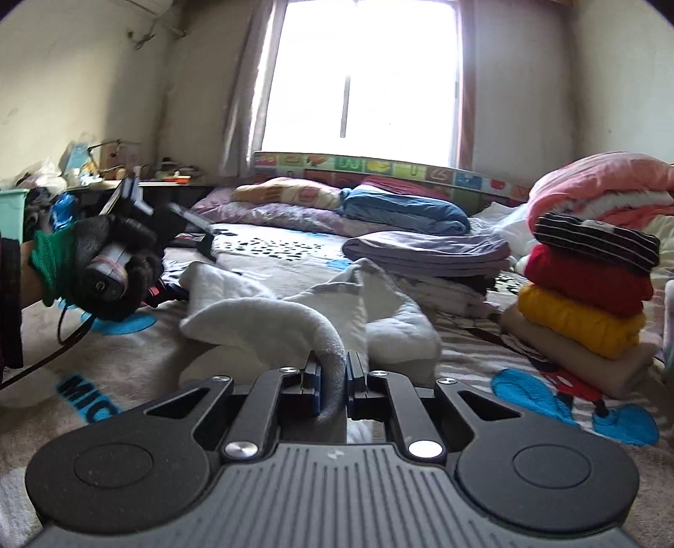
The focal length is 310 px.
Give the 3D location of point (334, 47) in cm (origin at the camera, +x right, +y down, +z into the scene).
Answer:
(0.3, -152.1, 159.8)

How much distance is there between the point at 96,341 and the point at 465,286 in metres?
0.51

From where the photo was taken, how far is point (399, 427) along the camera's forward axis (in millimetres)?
65

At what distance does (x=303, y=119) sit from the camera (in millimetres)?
1757

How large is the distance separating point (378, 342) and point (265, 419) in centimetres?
21.8

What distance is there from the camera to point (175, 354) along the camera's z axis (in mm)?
275

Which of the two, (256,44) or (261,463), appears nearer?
(261,463)

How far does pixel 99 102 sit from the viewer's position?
133.9 cm

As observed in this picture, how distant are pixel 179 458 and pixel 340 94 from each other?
6.665 ft

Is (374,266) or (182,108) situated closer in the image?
(374,266)

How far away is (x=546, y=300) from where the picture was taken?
348 millimetres

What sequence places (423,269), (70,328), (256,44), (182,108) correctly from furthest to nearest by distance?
(182,108) → (256,44) → (423,269) → (70,328)

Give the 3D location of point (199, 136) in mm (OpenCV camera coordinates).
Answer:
(-927, -1022, 1855)

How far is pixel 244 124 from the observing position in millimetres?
1661

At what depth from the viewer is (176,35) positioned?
168.1 centimetres

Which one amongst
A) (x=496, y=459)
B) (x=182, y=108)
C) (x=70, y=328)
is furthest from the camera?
(x=182, y=108)

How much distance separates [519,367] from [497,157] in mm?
1603

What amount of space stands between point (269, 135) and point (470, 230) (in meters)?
1.34

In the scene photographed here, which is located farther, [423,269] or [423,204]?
[423,204]

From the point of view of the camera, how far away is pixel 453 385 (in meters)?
0.08

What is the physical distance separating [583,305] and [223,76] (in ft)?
7.48

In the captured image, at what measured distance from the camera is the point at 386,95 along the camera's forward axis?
164.3cm

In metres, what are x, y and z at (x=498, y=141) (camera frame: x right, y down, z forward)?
(0.939, -0.811, 1.475)
